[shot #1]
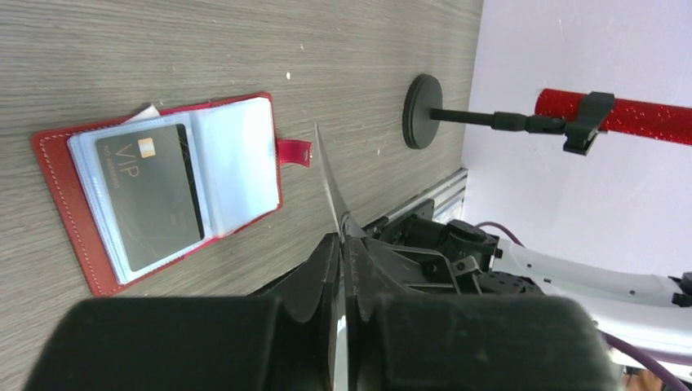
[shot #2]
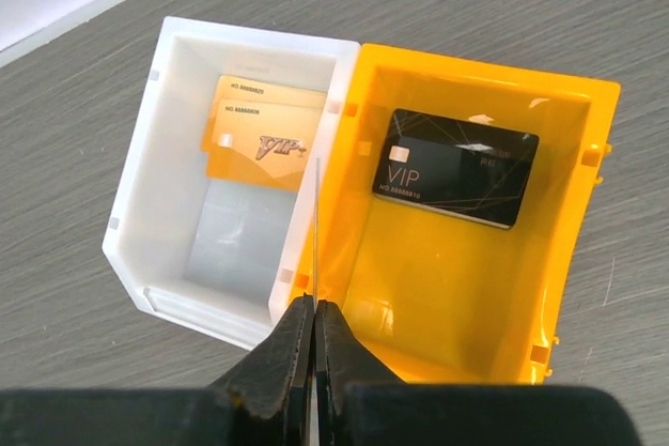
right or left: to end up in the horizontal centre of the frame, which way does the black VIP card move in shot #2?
left
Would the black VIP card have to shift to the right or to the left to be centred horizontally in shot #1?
right
